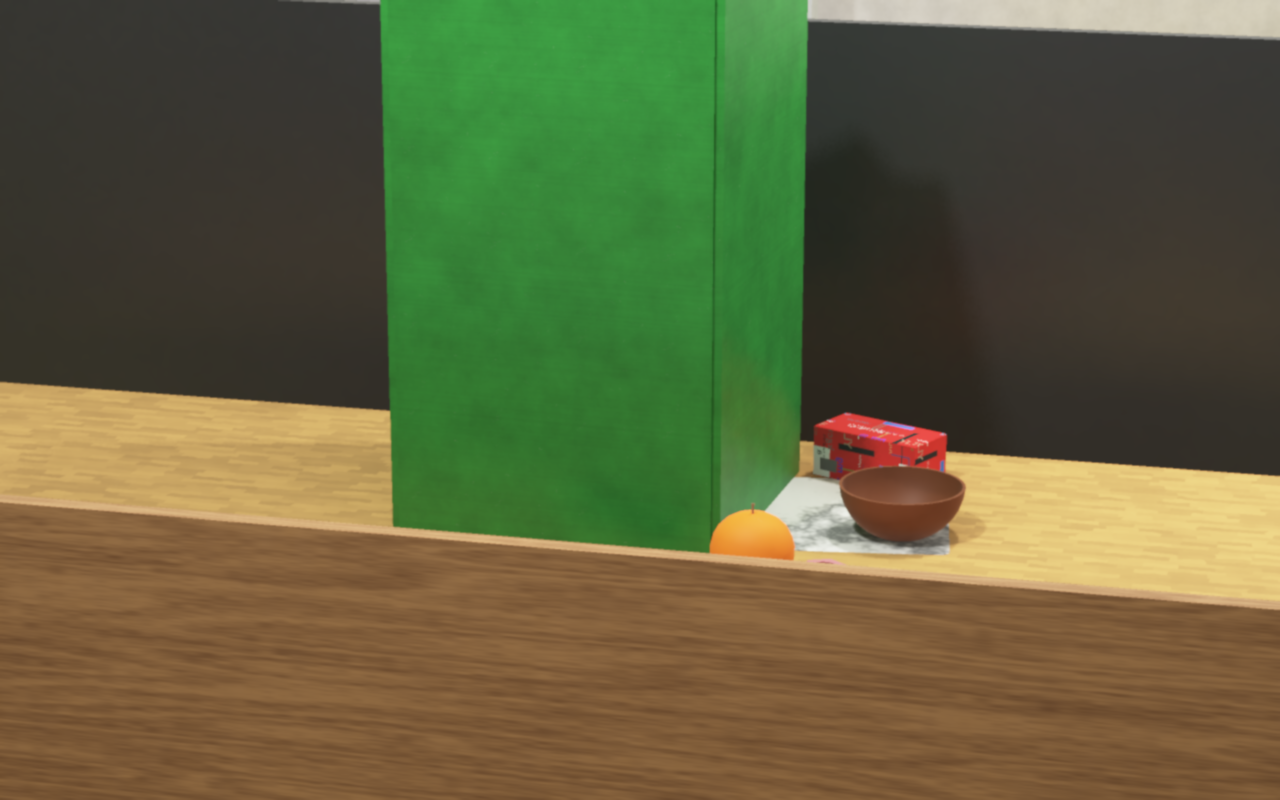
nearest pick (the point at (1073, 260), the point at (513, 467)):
point at (513, 467)
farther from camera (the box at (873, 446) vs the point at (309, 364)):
point at (309, 364)
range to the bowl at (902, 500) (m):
2.94
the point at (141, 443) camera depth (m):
3.19
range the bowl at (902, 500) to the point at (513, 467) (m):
0.40
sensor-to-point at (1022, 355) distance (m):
3.37
